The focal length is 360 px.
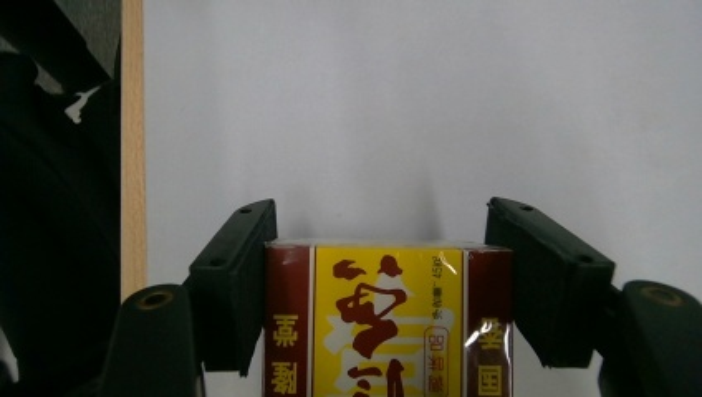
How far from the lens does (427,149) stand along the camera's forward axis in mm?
134

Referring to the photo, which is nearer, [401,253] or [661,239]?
[401,253]

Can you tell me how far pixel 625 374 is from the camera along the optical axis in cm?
5.9

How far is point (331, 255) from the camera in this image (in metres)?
0.075

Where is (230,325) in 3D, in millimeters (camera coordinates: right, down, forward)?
(-22, 23, 65)

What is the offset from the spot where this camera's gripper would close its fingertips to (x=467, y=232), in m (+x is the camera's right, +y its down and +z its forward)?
(0.033, 0.006, 0.017)

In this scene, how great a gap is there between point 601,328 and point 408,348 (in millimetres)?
36

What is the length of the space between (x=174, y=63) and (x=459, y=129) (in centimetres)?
11.1

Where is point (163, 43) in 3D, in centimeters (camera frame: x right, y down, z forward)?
(-7.2, -5.9, 13.7)

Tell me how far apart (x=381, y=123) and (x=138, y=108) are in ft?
0.295

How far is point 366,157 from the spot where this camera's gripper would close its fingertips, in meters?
0.030

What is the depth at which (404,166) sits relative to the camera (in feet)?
0.435

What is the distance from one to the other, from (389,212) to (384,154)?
0.071 ft

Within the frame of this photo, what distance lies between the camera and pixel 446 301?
0.247 feet

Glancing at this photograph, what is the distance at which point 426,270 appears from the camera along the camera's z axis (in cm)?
7.6

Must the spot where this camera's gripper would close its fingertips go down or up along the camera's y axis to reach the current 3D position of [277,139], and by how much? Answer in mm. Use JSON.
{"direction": "up", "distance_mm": 28}

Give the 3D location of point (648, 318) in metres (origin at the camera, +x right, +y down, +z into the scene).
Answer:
(0.046, 0.019, 0.056)

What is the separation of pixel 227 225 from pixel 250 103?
2.72 inches

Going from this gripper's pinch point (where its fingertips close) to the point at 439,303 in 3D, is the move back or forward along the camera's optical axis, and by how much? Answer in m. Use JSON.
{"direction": "back", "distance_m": 0.037}

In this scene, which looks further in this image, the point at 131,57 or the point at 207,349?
the point at 131,57

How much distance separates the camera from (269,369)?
0.074 metres

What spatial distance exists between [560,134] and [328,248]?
0.110 meters

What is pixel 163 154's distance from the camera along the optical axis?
13.0cm

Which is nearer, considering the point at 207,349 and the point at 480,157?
the point at 207,349

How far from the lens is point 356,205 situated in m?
0.130
